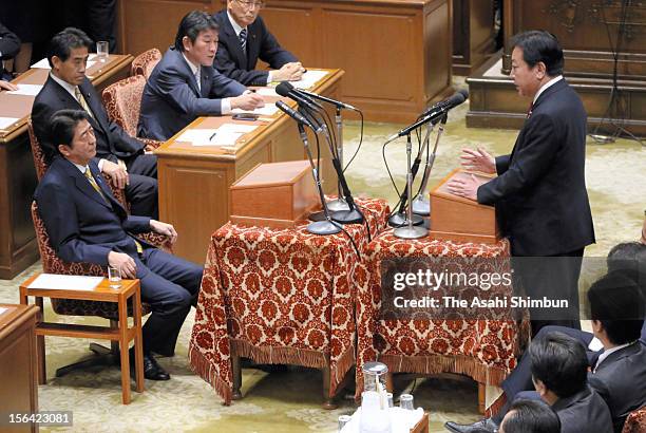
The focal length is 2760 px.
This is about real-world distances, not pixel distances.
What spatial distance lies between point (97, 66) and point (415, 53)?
10.8 feet

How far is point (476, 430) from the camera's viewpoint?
422 inches

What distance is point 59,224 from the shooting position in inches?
482

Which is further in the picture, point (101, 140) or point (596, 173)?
point (596, 173)

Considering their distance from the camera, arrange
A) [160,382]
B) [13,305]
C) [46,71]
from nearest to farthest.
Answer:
[13,305] < [160,382] < [46,71]

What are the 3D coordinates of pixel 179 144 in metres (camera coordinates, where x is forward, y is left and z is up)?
(14.30, 0.74, 0.38)

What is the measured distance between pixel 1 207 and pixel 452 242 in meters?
4.07

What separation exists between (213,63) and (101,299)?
4.76 metres

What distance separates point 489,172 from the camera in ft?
39.8

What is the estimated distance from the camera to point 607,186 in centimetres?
1737

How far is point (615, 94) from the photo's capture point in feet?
63.1

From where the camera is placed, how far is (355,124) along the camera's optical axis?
20406 mm

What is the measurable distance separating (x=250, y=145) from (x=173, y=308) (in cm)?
195

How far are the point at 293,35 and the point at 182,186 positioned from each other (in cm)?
620

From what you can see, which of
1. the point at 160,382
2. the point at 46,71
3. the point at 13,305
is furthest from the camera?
the point at 46,71

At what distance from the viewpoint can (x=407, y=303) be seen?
11.5 metres

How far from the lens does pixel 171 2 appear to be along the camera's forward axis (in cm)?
2083

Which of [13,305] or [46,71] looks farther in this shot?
[46,71]

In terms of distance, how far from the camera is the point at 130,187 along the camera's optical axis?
14742 mm

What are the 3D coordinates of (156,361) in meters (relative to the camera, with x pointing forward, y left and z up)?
(12.95, 0.78, -0.68)

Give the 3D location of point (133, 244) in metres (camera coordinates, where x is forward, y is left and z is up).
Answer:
(12.77, 0.88, -0.13)

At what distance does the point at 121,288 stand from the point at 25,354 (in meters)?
1.50
